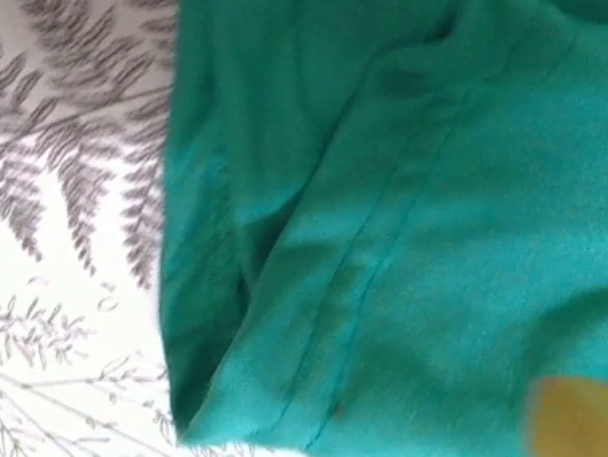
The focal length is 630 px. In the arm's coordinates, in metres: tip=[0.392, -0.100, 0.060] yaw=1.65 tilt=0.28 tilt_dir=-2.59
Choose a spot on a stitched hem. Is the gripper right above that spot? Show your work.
Stitched hem: at (351, 327)
Going straight down, the gripper lands at: (260, 314)
Error right in the picture ≈ 0.019 m
Error up in the picture ≈ -0.004 m
Picture right, in the arm's axes = (cos(yaw), sin(yaw)) = (cos(1.65), sin(1.65)) = (-0.079, 0.997)
Picture up, in the arm's axes = (-sin(yaw), cos(yaw)) = (-0.997, -0.079)
Move = error right · picture right + error up · picture up = 0.019 · (-0.079, 0.997) + (-0.004) · (-0.997, -0.079) = (0.002, 0.019) m
Target = tip + move = (0.392, -0.100) + (0.002, 0.019) = (0.394, -0.081) m
Distance to move = √(0.002² + 0.019²) = 0.019 m
Lined up (within 0.02 m)? 0.019 < 0.02, so yes
